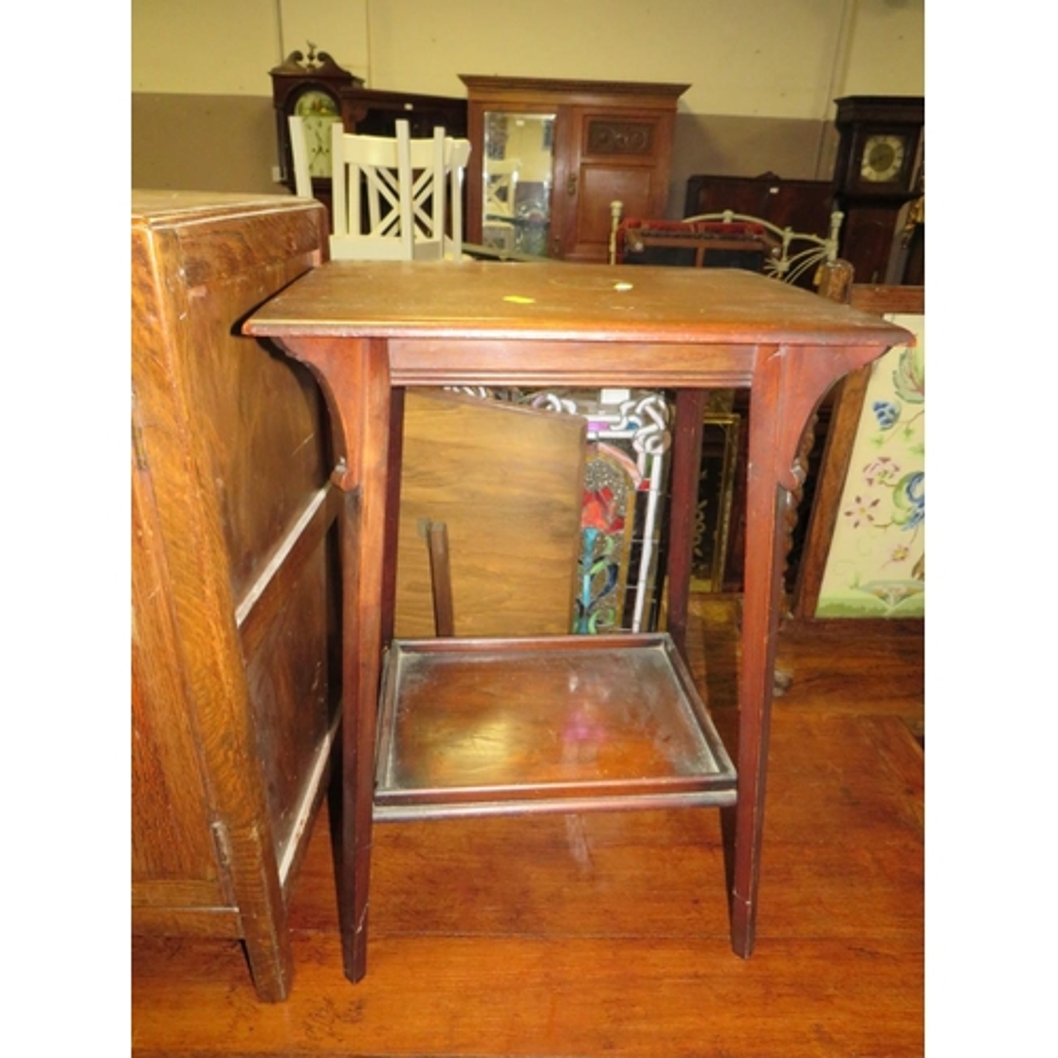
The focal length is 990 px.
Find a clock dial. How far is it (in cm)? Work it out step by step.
Position in the image: (318, 128)
Opposite edges: (316, 92), (320, 174)
Apparent size = √((320 - 316)² + (174 - 92)²) = 82 px
True size ≈ 32.2 cm
Distance from the camera = focal length · true size / apparent size = 990 · 32.2 / 82 = 388.8 cm
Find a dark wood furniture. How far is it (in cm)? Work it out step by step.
Position in the image: (227, 578)
Opposite edges: (221, 197), (265, 997)
Apparent size = √((265 - 221)² + (997 - 197)²) = 801 px
True size ≈ 74.9 cm
Distance from the camera = focal length · true size / apparent size = 990 · 74.9 / 801 = 92.6 cm
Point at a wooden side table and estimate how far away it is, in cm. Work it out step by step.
Position in the image: (574, 352)
Opposite edges: (358, 974), (574, 269)
Apparent size = √((574 - 358)² + (974 - 269)²) = 737 px
True size ≈ 68.1 cm
Distance from the camera = focal length · true size / apparent size = 990 · 68.1 / 737 = 91.5 cm
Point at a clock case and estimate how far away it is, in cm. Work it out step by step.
Position in the image: (295, 89)
Opposite edges: (286, 187), (314, 49)
Apparent size = √((314 - 286)² + (187 - 49)²) = 141 px
True size ≈ 53.5 cm
Distance from the camera = focal length · true size / apparent size = 990 · 53.5 / 141 = 375.6 cm
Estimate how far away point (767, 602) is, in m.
0.968
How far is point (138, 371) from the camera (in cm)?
76.6
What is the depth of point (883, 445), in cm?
162.8
